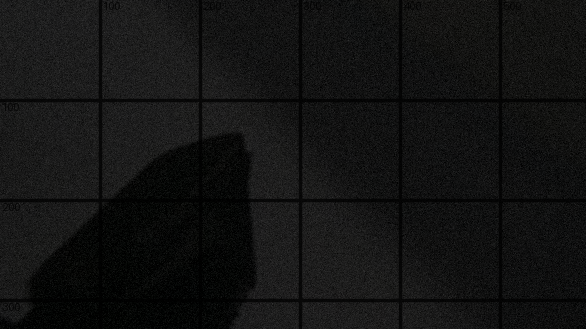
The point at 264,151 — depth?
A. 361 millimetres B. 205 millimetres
B
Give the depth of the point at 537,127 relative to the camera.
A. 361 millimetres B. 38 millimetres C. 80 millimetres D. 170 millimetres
D
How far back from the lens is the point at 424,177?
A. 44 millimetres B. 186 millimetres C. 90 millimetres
B
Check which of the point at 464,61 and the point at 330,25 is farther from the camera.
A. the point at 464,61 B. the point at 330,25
B
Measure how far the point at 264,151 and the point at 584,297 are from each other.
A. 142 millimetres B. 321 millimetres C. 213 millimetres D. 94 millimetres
D
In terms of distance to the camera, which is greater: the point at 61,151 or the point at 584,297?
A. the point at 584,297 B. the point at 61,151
B
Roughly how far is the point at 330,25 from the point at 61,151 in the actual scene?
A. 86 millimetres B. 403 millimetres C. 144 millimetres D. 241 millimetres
A
